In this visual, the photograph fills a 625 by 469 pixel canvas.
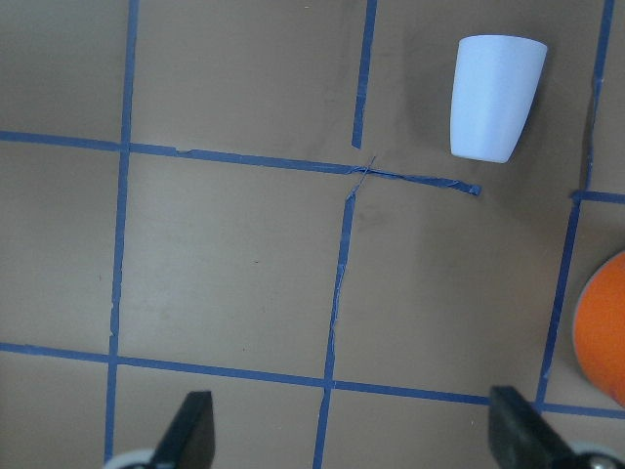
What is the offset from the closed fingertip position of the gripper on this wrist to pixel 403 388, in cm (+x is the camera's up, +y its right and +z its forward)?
(-11.2, 8.8, 34.4)

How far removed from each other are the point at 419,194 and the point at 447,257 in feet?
0.24

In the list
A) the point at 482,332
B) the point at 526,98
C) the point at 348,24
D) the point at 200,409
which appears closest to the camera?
the point at 200,409

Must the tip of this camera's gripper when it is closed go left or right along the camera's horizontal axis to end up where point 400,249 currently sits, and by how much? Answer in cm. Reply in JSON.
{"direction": "right", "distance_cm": 8.1}

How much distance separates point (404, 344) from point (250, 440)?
0.682 ft

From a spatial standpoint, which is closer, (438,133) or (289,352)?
(438,133)

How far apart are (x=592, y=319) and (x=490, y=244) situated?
118 millimetres

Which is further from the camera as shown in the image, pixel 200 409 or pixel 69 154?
pixel 69 154

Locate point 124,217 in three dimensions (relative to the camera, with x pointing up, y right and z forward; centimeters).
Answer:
(2.0, -20.4, 49.0)

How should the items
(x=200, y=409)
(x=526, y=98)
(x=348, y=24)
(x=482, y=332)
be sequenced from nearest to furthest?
(x=200, y=409)
(x=526, y=98)
(x=348, y=24)
(x=482, y=332)

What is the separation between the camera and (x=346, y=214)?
48.2 cm

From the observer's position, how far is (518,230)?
1.572ft

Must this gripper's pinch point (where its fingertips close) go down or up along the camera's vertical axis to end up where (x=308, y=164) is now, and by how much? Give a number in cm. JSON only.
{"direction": "up", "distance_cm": 13.3}

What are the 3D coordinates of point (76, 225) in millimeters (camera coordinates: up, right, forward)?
(12, -258, 493)

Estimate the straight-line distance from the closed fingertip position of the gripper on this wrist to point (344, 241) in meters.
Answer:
0.33

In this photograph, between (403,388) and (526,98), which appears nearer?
(526,98)

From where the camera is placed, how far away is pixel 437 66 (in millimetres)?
462

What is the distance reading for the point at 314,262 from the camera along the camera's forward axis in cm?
49.0

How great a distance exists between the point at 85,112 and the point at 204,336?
27.1 cm

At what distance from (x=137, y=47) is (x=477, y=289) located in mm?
439

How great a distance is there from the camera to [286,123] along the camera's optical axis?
1.549 feet

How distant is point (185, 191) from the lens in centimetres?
48.4

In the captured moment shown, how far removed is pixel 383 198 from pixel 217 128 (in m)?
0.19

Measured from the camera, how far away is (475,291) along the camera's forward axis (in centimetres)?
48.9

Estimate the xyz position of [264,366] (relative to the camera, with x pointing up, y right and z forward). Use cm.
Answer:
(-14.6, -5.5, 50.7)

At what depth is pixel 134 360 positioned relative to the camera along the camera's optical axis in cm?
51.0

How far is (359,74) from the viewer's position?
46.4cm
